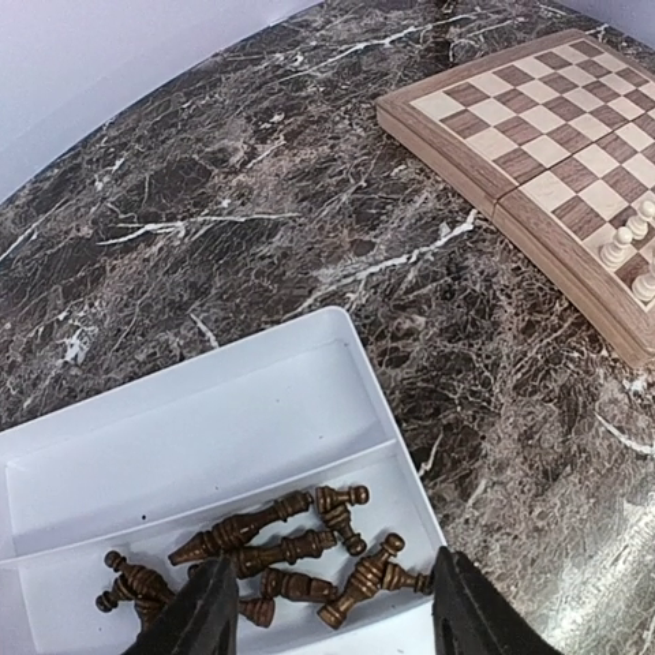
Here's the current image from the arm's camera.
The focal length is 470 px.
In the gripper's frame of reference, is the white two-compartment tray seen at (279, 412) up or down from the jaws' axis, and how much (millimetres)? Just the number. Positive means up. -66
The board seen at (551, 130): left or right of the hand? right
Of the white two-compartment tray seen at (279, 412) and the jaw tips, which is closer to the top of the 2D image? the white two-compartment tray seen at (279, 412)
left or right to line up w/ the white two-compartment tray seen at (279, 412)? left
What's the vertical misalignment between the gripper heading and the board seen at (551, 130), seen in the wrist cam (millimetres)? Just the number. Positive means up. 102
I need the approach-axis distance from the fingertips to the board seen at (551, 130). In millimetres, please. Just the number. 295
